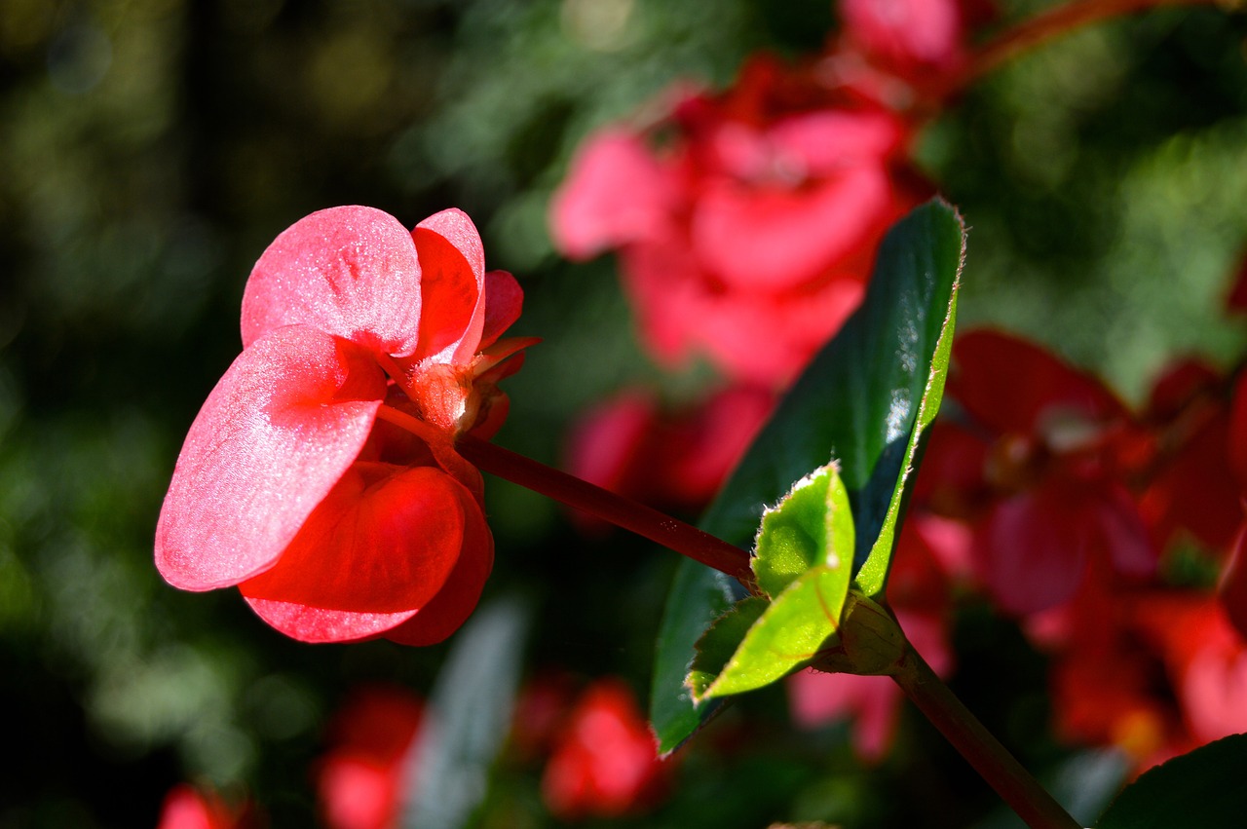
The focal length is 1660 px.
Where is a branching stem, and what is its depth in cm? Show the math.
Position in the image: (608, 508)
Edge pixels: (458, 442), (752, 573)
Size in the image = √((752 − 458)² + (573 − 442)²) = 322 px
True size ≈ 3.2 cm
Distance from the camera = focal length × true size / size in the image = 1660 × 3.2 / 322 = 16.5 cm
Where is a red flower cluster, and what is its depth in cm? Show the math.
Position in the image: (351, 432)
Edge pixels: (290, 633), (422, 222)
Size in the image = √((422 − 290)² + (633 − 222)²) = 432 px
True size ≈ 4.4 cm
Distance from the camera = focal length × true size / size in the image = 1660 × 4.4 / 432 = 16.9 cm
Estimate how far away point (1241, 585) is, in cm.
19.8
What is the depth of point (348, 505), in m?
0.168
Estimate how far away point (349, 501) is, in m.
0.168
